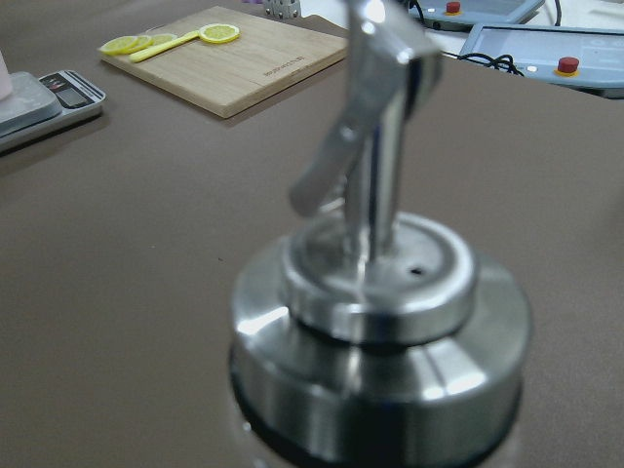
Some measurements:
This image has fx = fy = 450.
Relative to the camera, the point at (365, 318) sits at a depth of 0.150 metres.
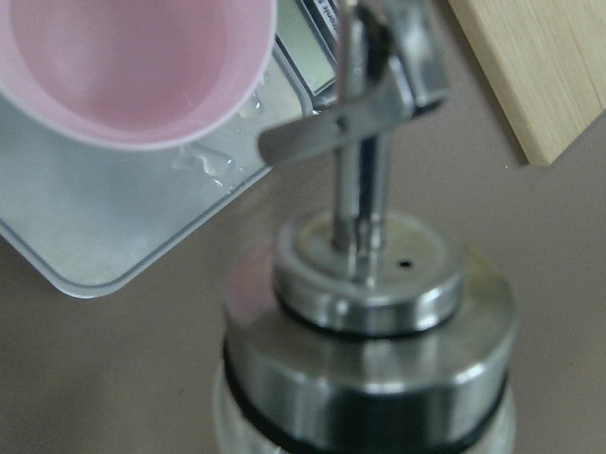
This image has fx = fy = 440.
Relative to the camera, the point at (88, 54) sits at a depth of 0.176 metres.
